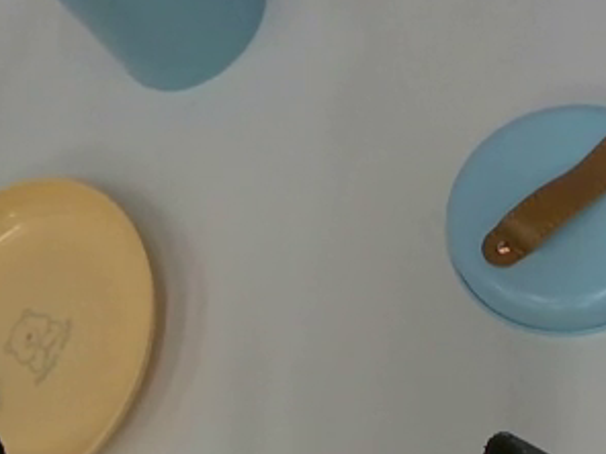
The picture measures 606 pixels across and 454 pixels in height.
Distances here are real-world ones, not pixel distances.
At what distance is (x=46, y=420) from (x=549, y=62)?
0.336 m

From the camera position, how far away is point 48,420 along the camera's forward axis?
448 mm

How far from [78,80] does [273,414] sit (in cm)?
28.0

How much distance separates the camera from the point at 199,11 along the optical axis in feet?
1.546

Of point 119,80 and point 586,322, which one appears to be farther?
point 119,80

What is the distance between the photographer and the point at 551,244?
1.186 ft

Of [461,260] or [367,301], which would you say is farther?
[367,301]

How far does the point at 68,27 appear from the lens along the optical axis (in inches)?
22.73

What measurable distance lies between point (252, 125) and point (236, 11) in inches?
2.69

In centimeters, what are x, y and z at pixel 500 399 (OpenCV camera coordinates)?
(9.1, 8.0, 36.7)

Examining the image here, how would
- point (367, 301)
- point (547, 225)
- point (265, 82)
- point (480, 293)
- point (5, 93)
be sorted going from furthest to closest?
1. point (5, 93)
2. point (265, 82)
3. point (367, 301)
4. point (480, 293)
5. point (547, 225)

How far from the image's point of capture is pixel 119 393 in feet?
1.425

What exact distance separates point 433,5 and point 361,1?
4.4 cm

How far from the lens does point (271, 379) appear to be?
41.3 centimetres

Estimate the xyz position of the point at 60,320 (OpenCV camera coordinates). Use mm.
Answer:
(-147, 56, 474)

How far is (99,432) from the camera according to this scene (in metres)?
0.421

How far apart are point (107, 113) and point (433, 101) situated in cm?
21.5

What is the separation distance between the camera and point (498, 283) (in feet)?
1.211

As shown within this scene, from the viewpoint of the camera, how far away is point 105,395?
1.442 ft

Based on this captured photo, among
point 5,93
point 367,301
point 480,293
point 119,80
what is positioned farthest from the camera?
point 5,93

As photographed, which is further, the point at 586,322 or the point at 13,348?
the point at 13,348

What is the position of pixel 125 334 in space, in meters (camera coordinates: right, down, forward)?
(-0.101, 0.061, 0.450)

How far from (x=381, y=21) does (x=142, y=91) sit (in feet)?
0.521
